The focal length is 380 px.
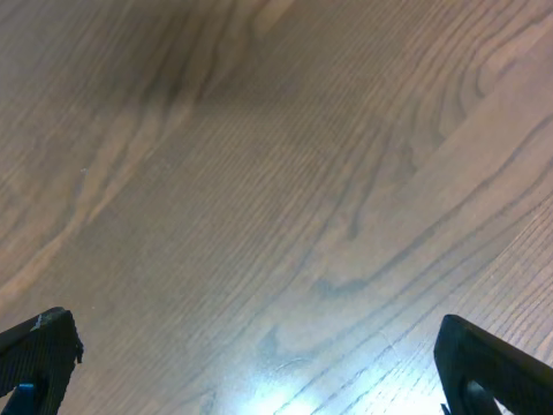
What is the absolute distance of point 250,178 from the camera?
327 mm

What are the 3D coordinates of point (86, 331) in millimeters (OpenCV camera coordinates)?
(-168, 110, 320)

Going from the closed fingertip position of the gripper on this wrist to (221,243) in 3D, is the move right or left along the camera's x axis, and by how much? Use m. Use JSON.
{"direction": "left", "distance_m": 0.041}

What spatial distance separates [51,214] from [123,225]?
6.9 cm

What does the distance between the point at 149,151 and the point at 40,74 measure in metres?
0.128

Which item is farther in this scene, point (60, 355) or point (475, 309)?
point (475, 309)

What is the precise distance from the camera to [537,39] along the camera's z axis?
334 millimetres

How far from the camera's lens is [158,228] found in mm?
324

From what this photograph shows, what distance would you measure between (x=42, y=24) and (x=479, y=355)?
41.6 centimetres

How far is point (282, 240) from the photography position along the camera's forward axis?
1.065ft

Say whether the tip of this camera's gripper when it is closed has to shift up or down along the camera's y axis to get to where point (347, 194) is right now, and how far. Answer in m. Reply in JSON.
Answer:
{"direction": "up", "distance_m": 0.046}

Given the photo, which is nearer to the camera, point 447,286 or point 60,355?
point 60,355

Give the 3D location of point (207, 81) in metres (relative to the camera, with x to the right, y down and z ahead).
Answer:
(-0.062, -0.113, 0.331)

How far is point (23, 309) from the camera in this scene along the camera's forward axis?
0.320 metres

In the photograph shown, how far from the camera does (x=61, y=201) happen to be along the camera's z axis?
0.325 metres

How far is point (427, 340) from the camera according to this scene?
0.322m

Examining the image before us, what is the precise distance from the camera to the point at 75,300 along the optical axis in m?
0.321

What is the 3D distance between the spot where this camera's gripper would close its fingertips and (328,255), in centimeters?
23.5

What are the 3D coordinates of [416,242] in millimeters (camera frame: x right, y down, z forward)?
(118, 30, 326)

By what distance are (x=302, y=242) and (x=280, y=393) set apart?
0.130m

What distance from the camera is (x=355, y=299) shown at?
1.060 ft

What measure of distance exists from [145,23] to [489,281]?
1.238 feet

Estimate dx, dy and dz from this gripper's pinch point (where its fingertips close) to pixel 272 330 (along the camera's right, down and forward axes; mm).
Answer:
(3, 71, 226)

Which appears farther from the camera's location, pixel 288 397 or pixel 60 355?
pixel 288 397

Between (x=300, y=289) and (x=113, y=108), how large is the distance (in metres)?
0.232
